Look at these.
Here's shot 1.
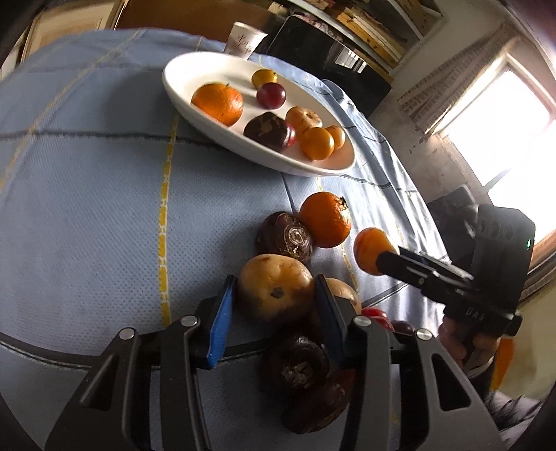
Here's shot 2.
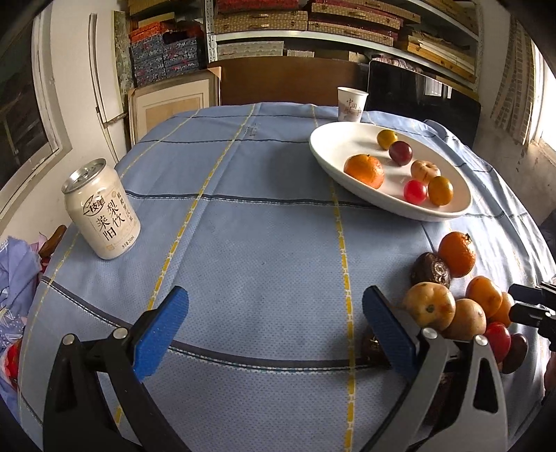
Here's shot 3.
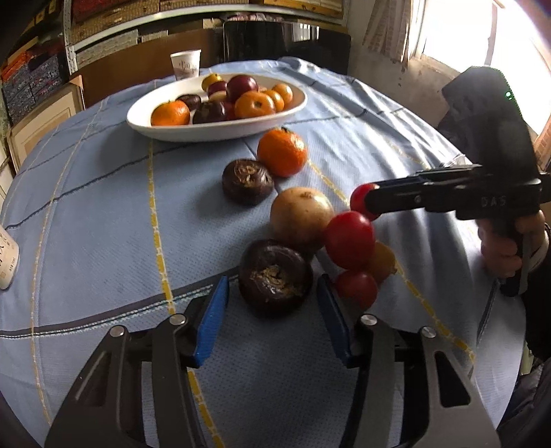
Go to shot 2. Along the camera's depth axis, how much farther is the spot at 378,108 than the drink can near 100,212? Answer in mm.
867
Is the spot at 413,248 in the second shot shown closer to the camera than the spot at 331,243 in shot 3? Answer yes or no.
no
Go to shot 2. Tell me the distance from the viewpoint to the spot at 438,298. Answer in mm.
114
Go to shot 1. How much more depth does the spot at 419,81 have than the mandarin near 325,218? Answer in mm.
872
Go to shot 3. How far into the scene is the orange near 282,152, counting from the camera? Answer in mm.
166
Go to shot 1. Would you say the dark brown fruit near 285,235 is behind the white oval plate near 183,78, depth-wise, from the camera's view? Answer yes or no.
no
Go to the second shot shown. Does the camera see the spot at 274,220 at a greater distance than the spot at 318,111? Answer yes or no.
no
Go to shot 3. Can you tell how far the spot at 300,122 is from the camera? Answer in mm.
268
